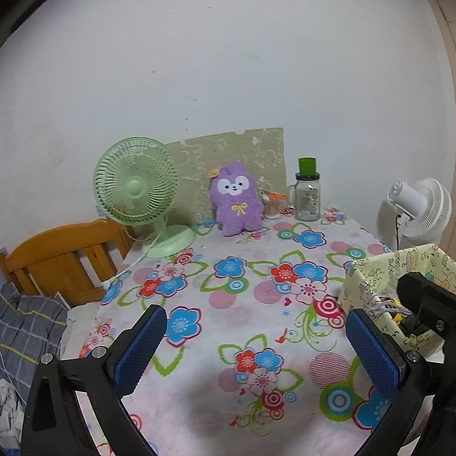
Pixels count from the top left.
[request] If I tell someone standing where the camera is to look left of the green lid at column 308, row 165 to find the green desk fan at column 136, row 176, is that correct advice?
[reply] Yes.
[request] Switching sharp focus from the green desk fan at column 136, row 176 to the purple plush toy at column 232, row 190, should the focus distance move nearer or farther?
[reply] Farther.
[request] In the camera image, which way does the gripper travel when it goes straight from the purple plush toy at column 232, row 190 over to the green desk fan at column 136, row 176: left or right?
[reply] Left.
[request] Would it be a mistake to say the purple plush toy at column 232, row 190 is farther from the camera than the green desk fan at column 136, row 176?
[reply] No.
[request] Scanning the picture left to right like English text, which would you reach first, the purple plush toy at column 232, row 190 or the green lid at column 308, row 165?
[reply] The purple plush toy.
